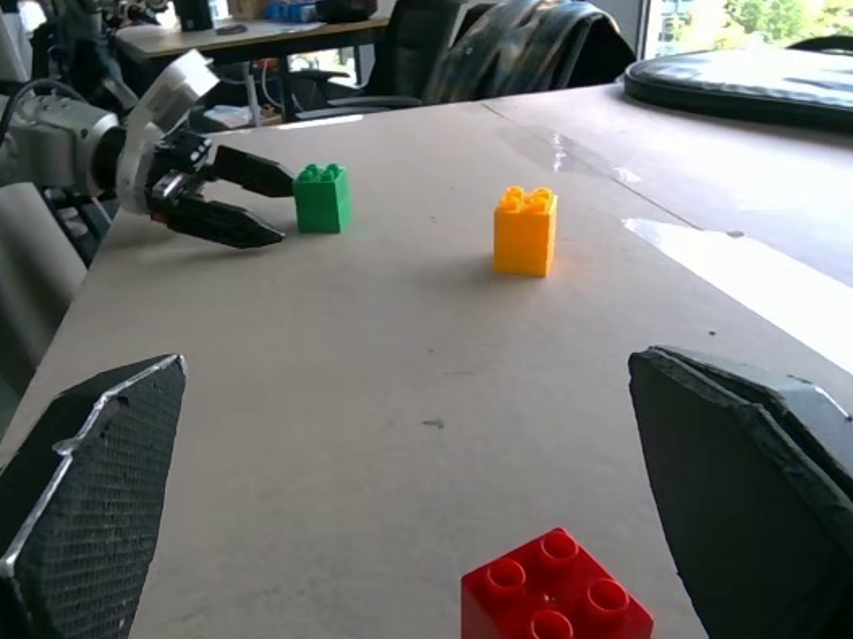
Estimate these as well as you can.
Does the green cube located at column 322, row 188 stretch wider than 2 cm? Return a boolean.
true

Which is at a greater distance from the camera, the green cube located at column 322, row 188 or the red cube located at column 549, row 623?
the green cube

